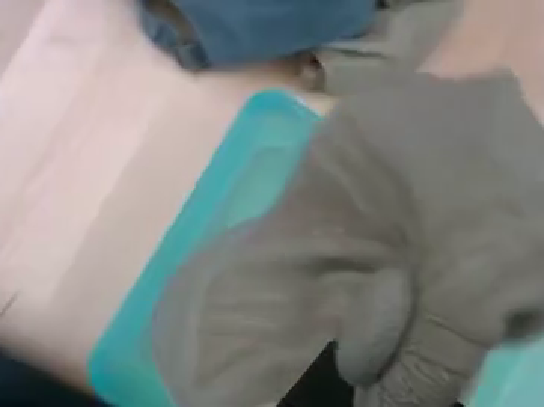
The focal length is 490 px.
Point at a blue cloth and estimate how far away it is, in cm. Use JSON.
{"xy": [249, 30], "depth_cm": 28.3}
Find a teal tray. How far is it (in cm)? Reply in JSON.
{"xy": [541, 377], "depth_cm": 34.9}
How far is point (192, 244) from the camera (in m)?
0.32
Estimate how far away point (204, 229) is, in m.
0.32
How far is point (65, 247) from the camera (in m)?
0.31
